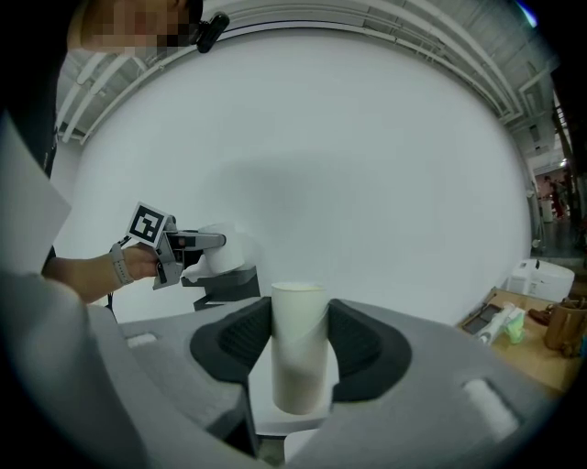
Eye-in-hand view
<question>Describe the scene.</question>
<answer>In the foreground, a gripper with dark fingers holds a white cylindrical object upright. On the left, a person's hand works another gripper-like device with a black and white marker on it, next to a white object on a dark stand. Behind them is a large plain white wall, with a wooden table holding various items on the right.</answer>
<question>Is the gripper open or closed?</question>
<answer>Closed around a white cylinder</answer>
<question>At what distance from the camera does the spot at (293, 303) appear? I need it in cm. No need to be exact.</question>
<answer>10 cm</answer>
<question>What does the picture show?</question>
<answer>A wide-angle view of a gripper holding a white cylinder while a person on the left uses a second gripper-like device in front of a white wall.</answer>
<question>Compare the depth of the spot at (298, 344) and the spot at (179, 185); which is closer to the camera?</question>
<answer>The spot at (298, 344)</answer>
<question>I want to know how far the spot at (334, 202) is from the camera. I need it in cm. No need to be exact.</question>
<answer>35 cm</answer>
